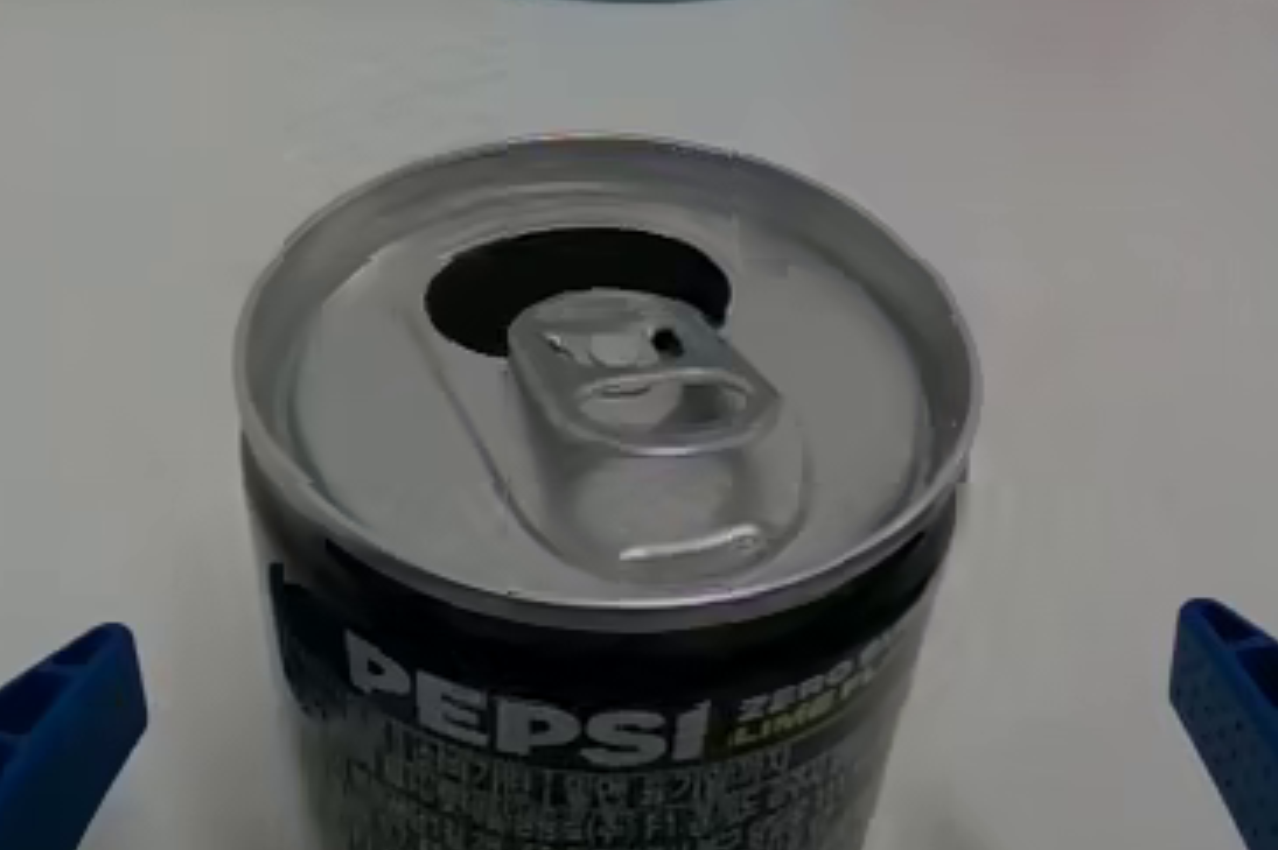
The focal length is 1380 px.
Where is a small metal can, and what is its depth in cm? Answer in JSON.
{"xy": [596, 575], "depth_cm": 8.2}
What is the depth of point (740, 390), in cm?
9.8
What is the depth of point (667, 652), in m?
0.082
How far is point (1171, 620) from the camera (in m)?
0.209
